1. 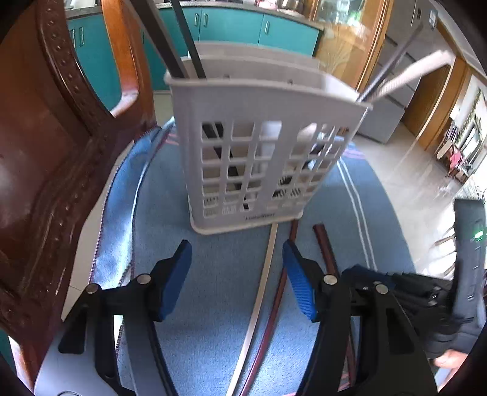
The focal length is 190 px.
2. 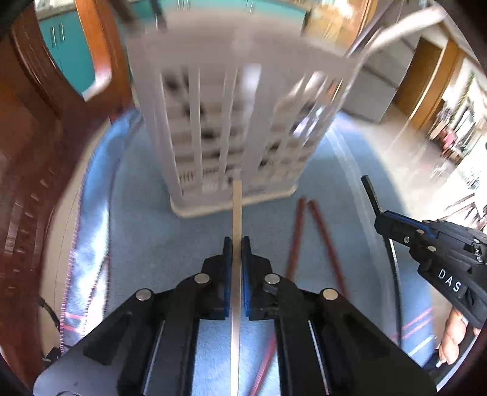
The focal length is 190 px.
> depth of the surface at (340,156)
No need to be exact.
About 25 centimetres.
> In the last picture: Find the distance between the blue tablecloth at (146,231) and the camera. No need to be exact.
Roughly 17 centimetres.
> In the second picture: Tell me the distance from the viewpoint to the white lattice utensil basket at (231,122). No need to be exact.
Its depth is about 10 centimetres.
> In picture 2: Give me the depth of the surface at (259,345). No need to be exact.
It's about 12 centimetres away.
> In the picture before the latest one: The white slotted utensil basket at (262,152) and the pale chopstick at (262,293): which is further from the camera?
Looks like the pale chopstick.
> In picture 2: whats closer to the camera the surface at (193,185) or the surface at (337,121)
Pretty sure it's the surface at (193,185).
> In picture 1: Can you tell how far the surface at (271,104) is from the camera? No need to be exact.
Around 9 centimetres.
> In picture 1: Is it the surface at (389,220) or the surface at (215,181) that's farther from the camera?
Farther: the surface at (389,220)
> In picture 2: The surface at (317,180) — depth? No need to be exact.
I'd say 23 centimetres.
